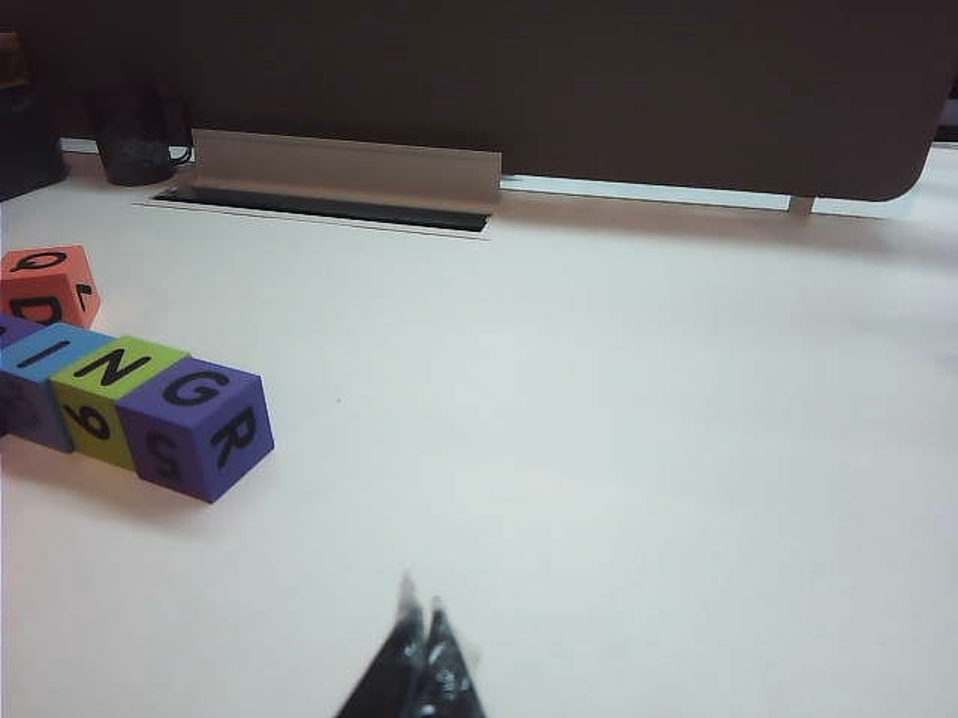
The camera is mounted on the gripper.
> what's the real distance the purple block at (195, 422) to the lime green block at (95, 382)
Use a full sentence.
The segment joining the purple block at (195, 422) and the lime green block at (95, 382) has a length of 7.1 cm.
> Find the true width of the purple block at (195, 422). Use a full sentence.
To fit around the purple block at (195, 422), the fingers should spread 7.7 cm.
